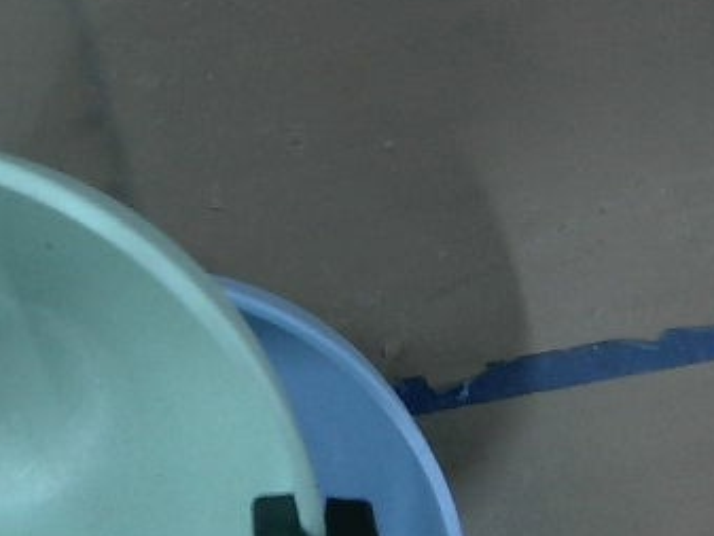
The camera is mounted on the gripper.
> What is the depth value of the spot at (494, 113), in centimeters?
23.6 centimeters.
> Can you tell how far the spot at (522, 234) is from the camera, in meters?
0.244 meters.
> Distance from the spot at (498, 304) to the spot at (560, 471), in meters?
0.047 meters.
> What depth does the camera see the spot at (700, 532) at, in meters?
0.262 meters.
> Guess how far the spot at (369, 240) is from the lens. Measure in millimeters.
246 millimeters.
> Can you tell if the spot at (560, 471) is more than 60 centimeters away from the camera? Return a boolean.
False
